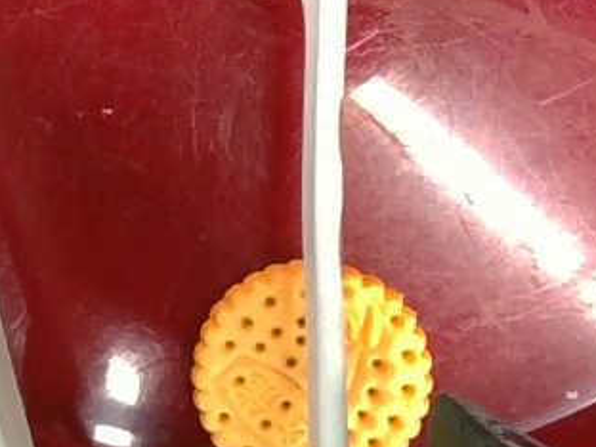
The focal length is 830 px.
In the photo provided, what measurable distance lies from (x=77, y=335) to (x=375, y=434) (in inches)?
2.59

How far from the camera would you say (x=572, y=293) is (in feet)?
0.587

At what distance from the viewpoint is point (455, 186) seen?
0.578 feet

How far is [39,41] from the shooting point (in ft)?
0.556

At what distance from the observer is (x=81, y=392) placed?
173mm

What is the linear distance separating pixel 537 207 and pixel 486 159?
15mm

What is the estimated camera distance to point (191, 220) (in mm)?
173

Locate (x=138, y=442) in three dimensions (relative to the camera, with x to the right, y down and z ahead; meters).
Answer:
(-0.035, 0.048, 0.174)

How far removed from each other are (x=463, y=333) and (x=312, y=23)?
72 mm

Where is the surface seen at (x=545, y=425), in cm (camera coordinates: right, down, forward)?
(5.2, 4.3, 17.9)

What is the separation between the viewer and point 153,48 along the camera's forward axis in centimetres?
17.1

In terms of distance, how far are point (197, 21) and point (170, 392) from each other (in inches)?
3.04

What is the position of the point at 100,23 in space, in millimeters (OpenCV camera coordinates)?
(-41, -40, 170)

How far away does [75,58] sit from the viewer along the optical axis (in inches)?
6.70

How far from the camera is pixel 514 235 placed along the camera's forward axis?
177 mm

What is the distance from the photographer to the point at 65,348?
172 mm

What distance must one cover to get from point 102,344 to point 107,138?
0.143ft

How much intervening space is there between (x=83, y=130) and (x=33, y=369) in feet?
0.171
